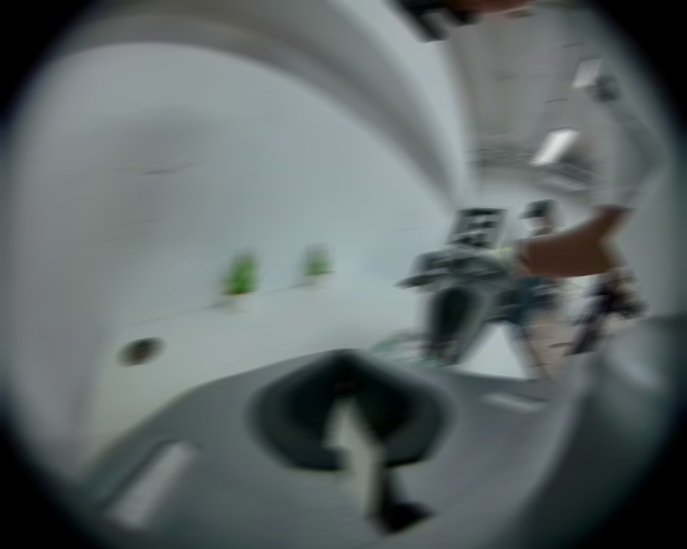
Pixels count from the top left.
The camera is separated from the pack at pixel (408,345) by 23.5cm.
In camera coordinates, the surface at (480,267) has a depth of 16.1cm.
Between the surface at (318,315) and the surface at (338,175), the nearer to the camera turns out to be the surface at (318,315).
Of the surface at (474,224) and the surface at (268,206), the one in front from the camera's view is the surface at (474,224).
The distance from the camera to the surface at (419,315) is 39.8cm.
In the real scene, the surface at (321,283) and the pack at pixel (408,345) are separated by 29.6cm, point to point.
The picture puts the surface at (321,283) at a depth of 46.5cm.
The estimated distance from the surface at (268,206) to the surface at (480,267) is 41.2cm.
